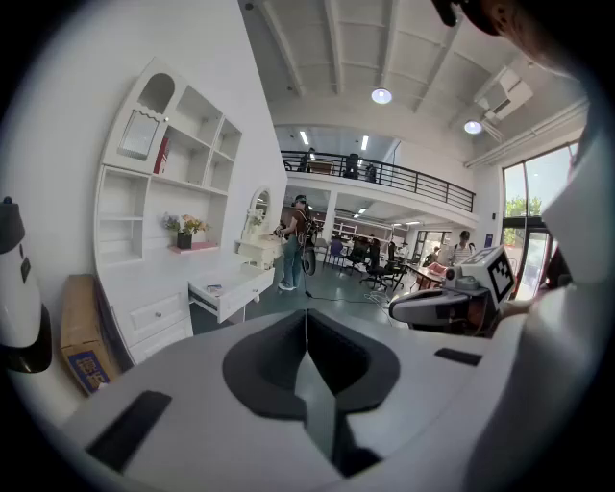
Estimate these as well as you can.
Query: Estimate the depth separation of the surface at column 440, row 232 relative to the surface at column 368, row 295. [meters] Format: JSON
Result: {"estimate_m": 2.62}
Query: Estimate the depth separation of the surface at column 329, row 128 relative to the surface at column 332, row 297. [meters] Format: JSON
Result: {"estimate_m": 2.12}
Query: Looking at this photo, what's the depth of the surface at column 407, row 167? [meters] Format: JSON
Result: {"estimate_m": 4.18}
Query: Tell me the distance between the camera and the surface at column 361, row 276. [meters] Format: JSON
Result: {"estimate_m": 3.93}
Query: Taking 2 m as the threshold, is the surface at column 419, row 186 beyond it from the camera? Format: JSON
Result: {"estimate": true}
